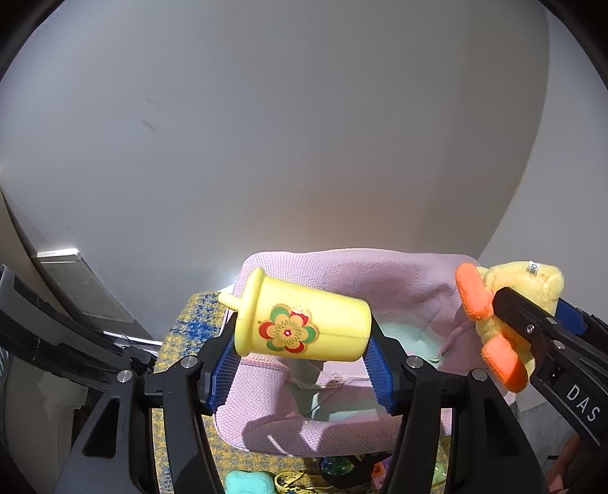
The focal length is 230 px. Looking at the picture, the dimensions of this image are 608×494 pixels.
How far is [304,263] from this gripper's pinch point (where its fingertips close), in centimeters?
12.1

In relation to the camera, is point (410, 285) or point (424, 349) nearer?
point (410, 285)

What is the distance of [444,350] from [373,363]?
0.23 meters

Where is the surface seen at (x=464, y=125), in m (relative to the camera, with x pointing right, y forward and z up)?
(0.218, 0.214, 0.175)

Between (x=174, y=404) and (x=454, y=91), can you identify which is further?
(x=454, y=91)

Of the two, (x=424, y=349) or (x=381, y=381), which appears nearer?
(x=381, y=381)

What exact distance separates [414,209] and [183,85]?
0.36 m

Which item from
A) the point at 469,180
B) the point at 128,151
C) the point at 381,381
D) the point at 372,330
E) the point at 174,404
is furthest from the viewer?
the point at 469,180

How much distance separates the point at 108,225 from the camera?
32.6cm

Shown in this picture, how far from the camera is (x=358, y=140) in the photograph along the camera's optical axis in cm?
24.9

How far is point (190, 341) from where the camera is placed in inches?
12.84

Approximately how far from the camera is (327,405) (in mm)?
257

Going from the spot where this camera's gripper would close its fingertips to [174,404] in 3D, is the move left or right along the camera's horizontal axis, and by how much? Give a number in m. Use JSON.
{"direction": "left", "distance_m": 0.036}

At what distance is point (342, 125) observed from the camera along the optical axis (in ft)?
0.78

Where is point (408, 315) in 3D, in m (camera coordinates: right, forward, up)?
(0.147, 0.287, -0.079)

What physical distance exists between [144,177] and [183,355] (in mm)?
275

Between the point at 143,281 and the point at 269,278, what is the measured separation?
493 mm

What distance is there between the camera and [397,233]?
35.6 cm

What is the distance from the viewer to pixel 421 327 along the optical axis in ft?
0.93

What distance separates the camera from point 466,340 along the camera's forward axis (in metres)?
0.19

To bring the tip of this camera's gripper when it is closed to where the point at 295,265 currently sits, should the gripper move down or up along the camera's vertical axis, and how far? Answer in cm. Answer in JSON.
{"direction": "up", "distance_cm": 2.7}

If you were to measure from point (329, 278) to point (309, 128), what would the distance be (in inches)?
6.74

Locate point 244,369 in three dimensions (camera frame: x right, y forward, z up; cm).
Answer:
(-4.5, 17.0, -9.1)

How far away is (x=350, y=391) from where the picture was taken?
0.27m

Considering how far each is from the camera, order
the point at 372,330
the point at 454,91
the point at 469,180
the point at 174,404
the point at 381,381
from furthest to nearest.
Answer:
the point at 469,180, the point at 454,91, the point at 372,330, the point at 381,381, the point at 174,404

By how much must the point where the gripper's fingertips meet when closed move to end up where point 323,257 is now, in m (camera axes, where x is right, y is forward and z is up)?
(0.025, 0.122, 0.035)

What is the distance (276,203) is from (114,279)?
1.542 ft
